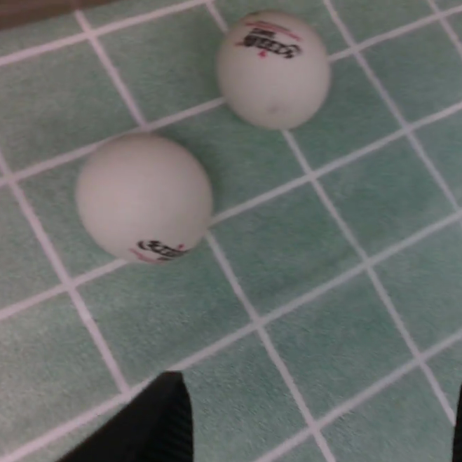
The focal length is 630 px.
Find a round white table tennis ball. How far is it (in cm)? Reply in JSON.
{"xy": [144, 186], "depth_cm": 18.4}
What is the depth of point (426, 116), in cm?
26.9
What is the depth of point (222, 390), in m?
0.210
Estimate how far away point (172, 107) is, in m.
0.234
